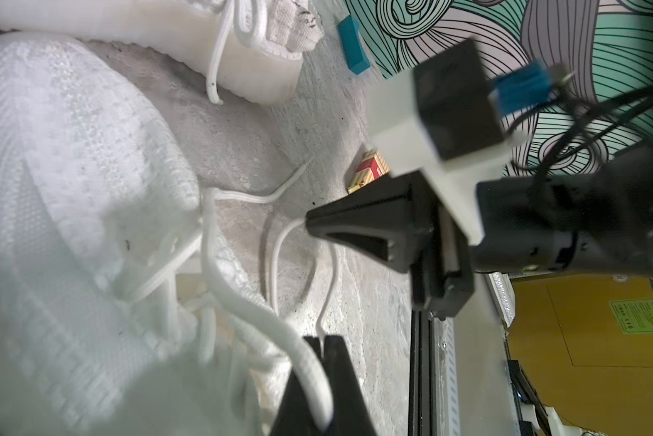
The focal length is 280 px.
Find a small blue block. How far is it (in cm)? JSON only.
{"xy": [358, 62], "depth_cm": 41.9}
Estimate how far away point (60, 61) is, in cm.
10.5
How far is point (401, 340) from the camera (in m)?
0.310
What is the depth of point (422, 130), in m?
0.116
